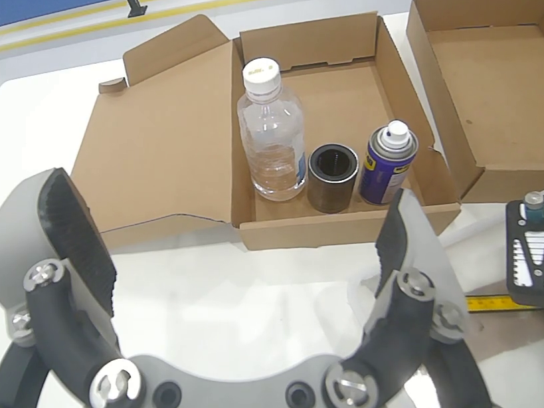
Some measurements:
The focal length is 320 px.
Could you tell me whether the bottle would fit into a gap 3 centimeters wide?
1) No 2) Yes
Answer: 1
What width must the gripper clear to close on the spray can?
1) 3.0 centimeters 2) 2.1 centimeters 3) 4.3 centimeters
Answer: 3
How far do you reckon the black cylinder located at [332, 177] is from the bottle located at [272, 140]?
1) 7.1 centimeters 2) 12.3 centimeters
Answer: 1
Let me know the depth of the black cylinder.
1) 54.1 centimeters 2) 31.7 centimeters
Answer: 2
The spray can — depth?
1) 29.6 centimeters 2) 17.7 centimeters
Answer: 1
